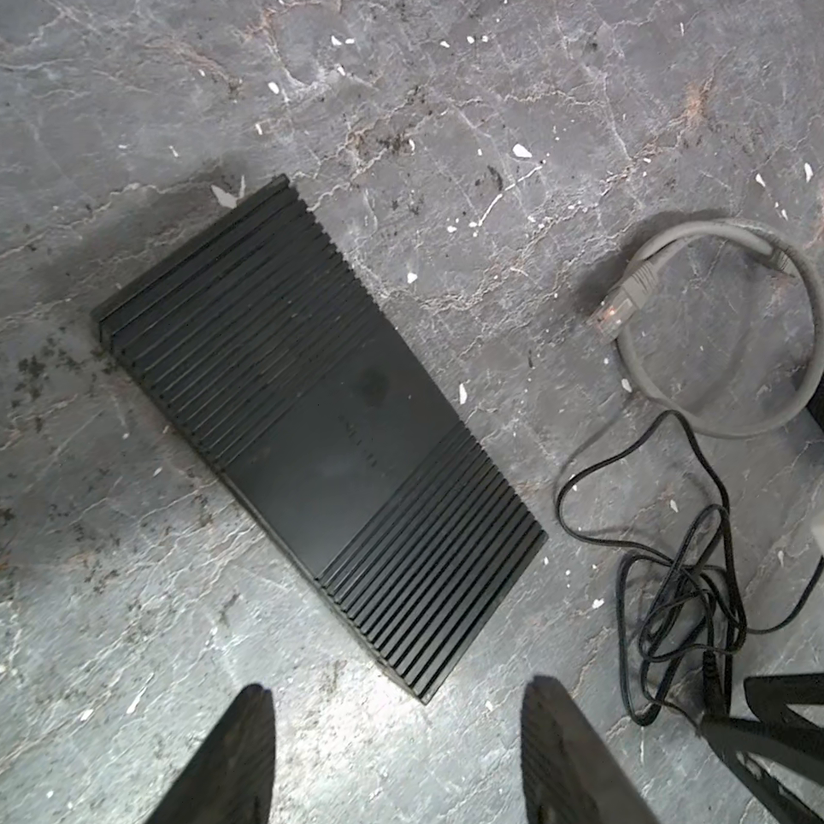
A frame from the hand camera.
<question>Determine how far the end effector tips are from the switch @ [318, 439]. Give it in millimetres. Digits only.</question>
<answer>84</answer>
